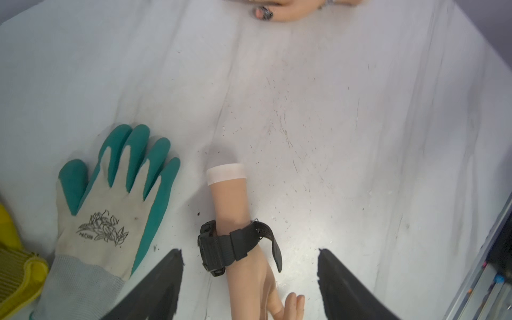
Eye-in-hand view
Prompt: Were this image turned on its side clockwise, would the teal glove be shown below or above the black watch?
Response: Above.

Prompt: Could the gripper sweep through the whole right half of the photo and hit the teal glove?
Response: No.

